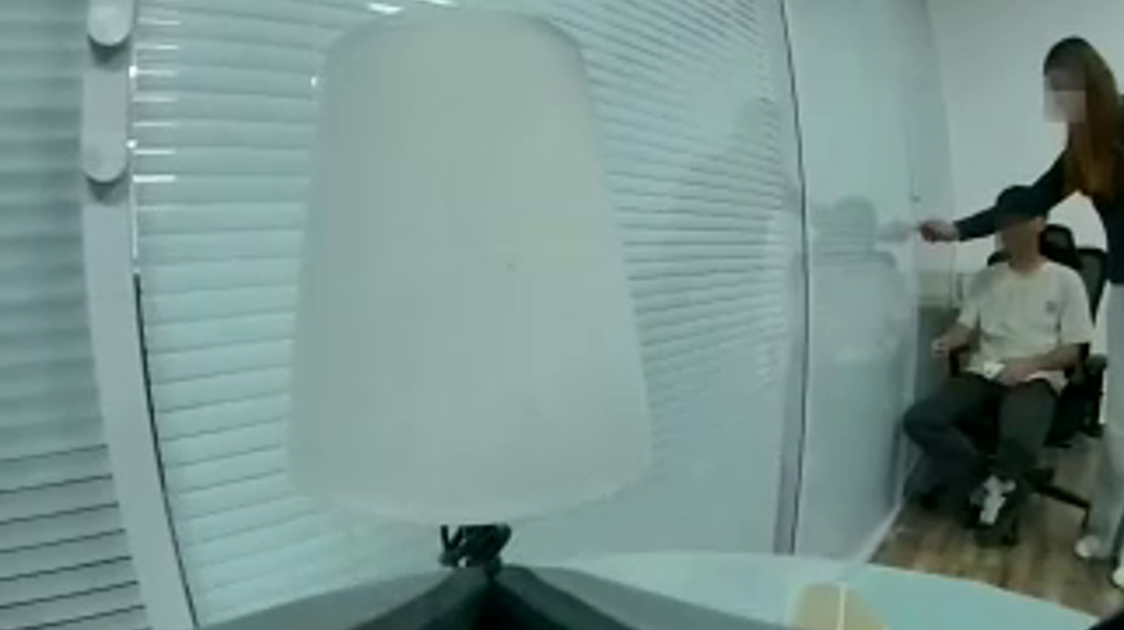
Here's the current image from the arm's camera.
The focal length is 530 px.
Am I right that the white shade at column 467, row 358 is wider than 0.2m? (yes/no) no
